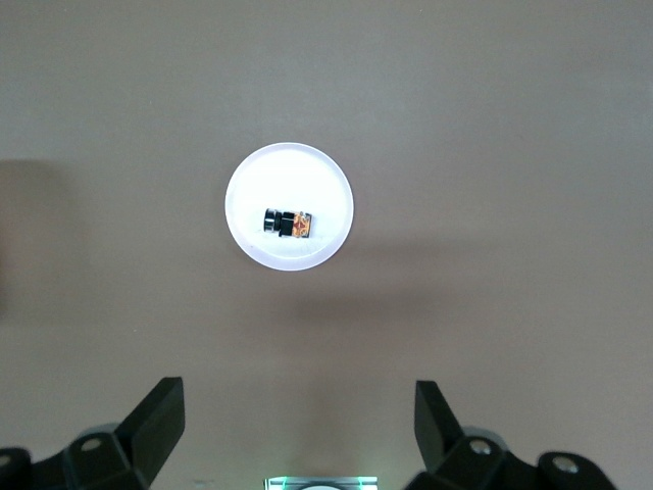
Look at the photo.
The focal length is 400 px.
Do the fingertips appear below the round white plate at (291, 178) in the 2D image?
yes
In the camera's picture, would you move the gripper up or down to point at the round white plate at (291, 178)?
up
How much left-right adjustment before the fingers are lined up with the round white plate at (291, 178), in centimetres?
4.0 centimeters to the left
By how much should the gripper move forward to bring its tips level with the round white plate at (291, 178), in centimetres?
about 43.1 centimeters
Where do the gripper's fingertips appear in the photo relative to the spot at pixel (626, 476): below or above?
above
